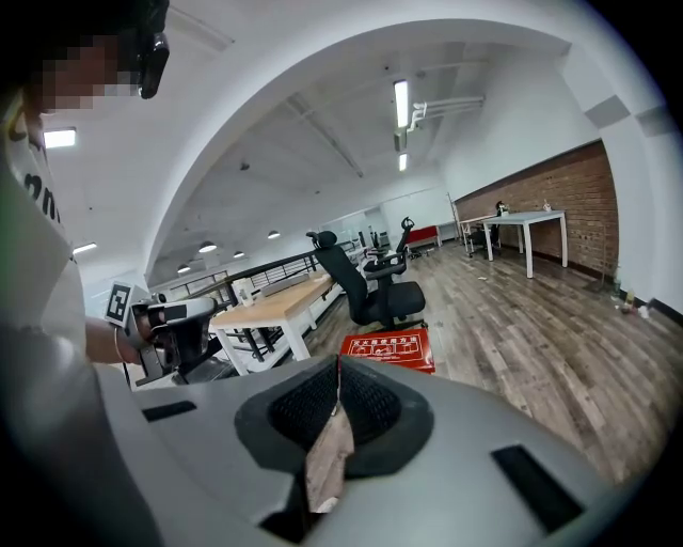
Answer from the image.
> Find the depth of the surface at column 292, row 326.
~28.5 in.
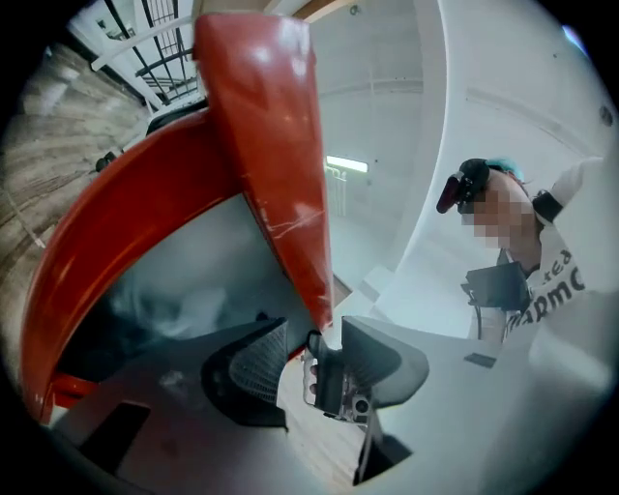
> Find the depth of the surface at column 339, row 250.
~129.3 in.
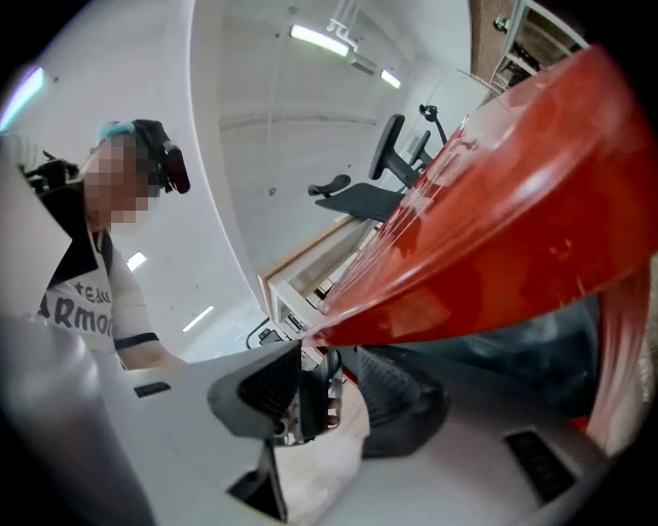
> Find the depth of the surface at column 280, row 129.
~94.9 in.
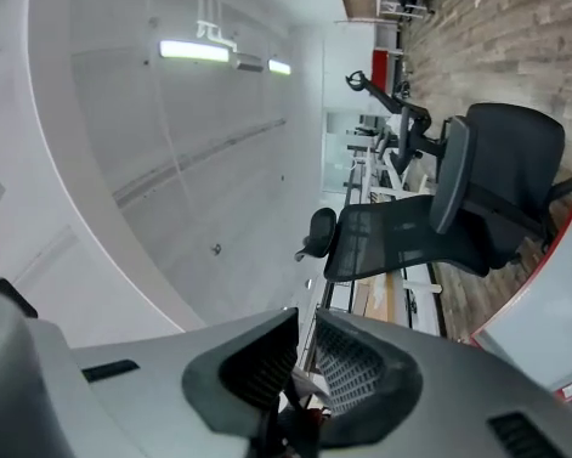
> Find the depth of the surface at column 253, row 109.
~151.7 in.
